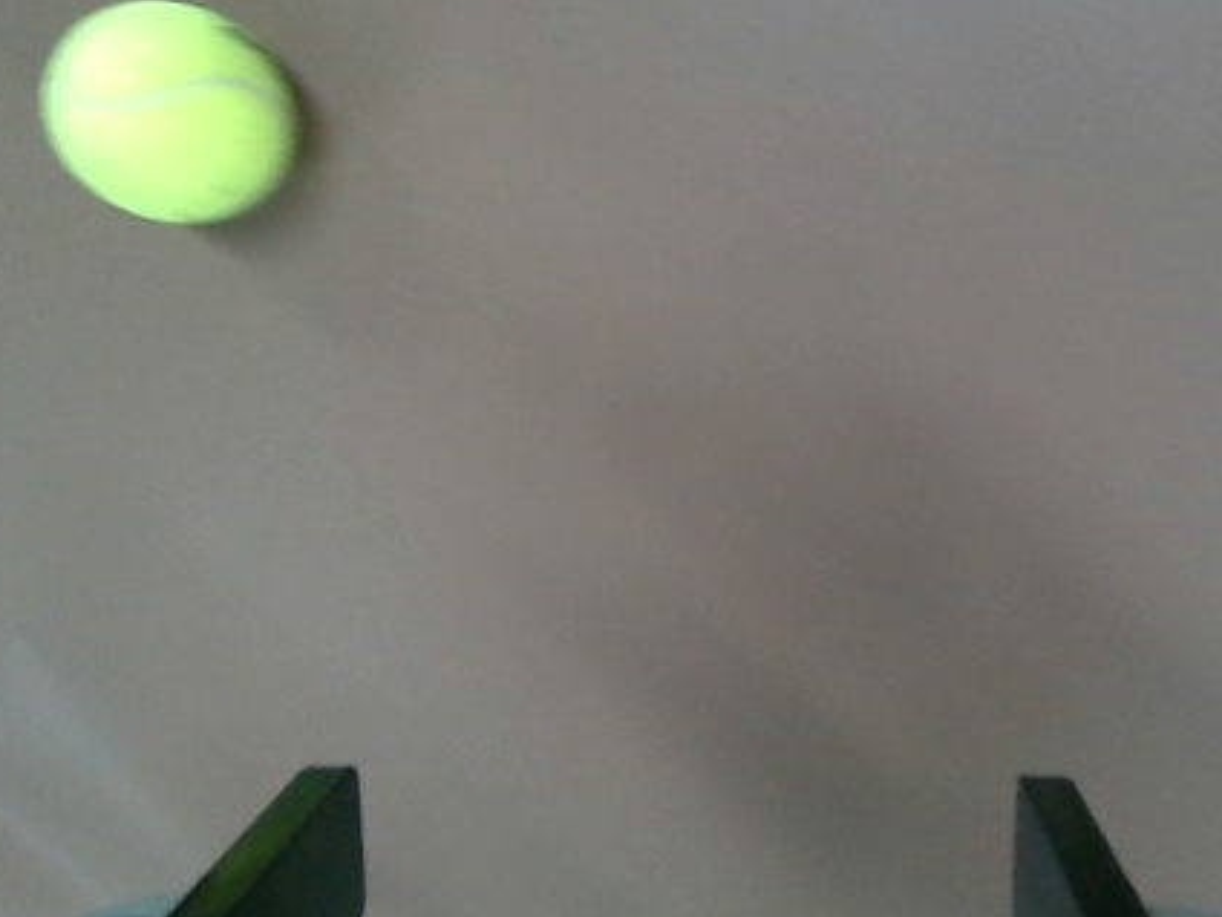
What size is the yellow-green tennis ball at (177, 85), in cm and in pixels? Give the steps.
Real span ≈ 6.8 cm
Opposite edges: (136, 211), (203, 9)
Span in pixels = √((203 − 136)² + (211 − 9)²) = 213 px
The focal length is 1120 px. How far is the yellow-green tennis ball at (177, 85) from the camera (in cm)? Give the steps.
Depth = focal length × real span ÷ span in pixels = 1120 × 6.8 ÷ 213 = 35.8 cm
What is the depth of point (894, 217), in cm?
37.9
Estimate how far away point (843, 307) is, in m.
0.390
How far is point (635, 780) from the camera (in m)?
0.450
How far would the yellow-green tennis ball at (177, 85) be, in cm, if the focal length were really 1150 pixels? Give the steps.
Depth = focal length × real span ÷ span in pixels = 1150 × 6.8 ÷ 213 = 36.7 cm
